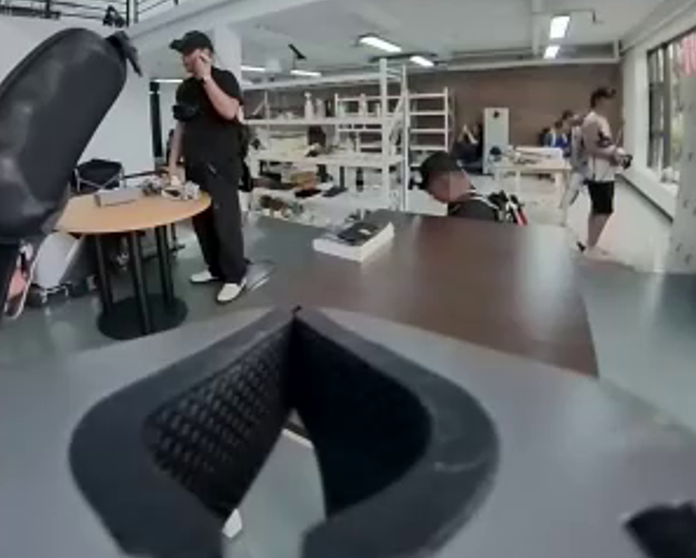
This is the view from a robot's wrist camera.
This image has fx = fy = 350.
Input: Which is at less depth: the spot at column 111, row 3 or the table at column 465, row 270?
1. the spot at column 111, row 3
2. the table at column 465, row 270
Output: 2.
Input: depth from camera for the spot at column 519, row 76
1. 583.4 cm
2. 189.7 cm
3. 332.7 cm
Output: 1.
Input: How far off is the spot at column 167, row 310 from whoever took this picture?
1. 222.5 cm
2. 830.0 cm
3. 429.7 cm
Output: 1.
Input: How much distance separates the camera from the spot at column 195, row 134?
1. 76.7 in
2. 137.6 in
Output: 1.
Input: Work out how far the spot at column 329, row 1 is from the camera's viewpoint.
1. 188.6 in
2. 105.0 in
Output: 2.
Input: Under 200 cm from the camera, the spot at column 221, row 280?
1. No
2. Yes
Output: 1.
